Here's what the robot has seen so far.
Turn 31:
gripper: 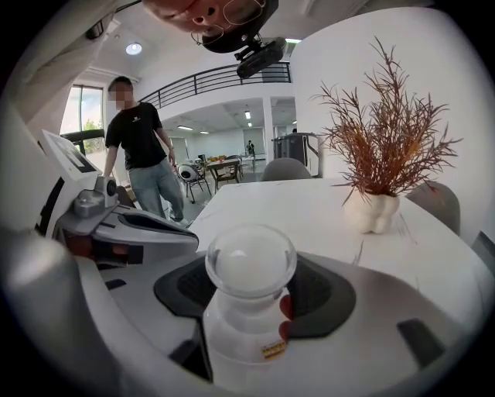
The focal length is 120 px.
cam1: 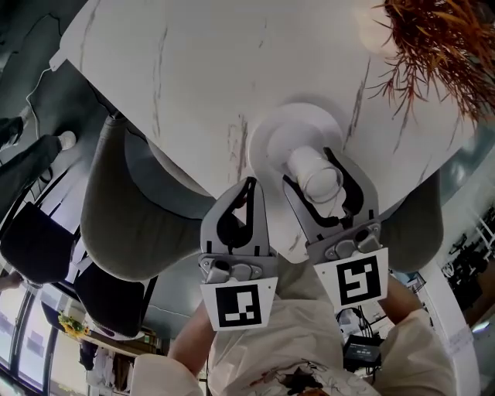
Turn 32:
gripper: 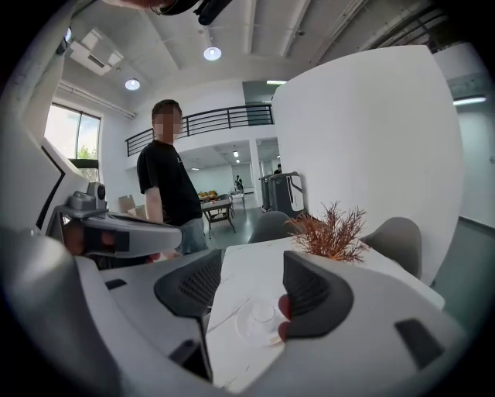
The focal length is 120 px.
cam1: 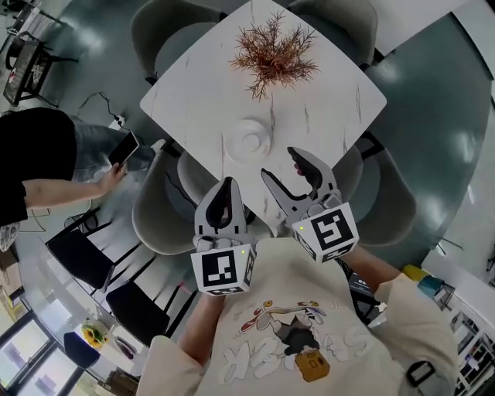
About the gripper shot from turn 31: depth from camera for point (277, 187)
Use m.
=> Looking through the camera, point (277, 187) is about 0.41 m away.
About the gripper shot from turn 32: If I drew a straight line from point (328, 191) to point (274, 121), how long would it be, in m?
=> The vector from point (328, 191) to point (274, 121) has a length of 3.18 m.
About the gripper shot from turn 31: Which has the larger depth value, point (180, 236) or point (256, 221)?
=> In terms of distance to the camera, between point (180, 236) and point (256, 221) the larger belongs to point (256, 221).
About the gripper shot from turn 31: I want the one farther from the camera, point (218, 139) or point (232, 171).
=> Measured from the camera, the farther of point (218, 139) and point (232, 171) is point (218, 139).
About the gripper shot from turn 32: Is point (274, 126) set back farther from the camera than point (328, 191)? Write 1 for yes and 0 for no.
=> 1
